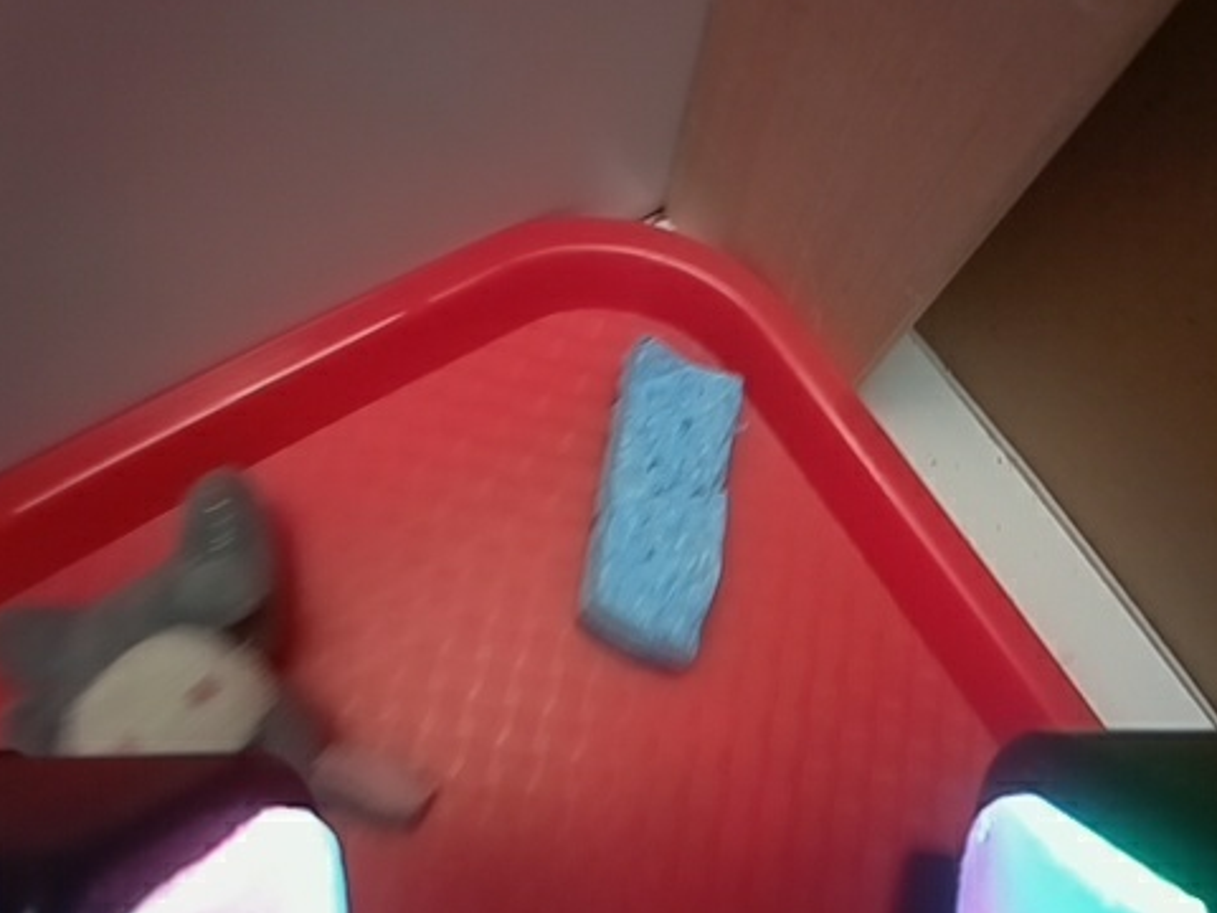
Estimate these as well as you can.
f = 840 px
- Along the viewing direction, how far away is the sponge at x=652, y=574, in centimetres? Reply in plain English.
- In camera coordinates, the sponge at x=652, y=574 has a depth of 17.6 cm.
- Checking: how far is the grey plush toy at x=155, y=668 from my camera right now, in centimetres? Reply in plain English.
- From where the picture was taken, the grey plush toy at x=155, y=668 is about 14.0 cm away.
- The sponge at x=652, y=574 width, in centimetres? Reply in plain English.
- To grasp the sponge at x=652, y=574, the gripper must open about 2.8 cm.
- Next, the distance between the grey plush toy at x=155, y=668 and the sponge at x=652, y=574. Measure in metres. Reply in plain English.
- Between the grey plush toy at x=155, y=668 and the sponge at x=652, y=574, the distance is 0.094 m.
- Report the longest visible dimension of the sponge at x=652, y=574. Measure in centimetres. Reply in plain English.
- In the real world, the longest dimension of the sponge at x=652, y=574 is about 6.8 cm.
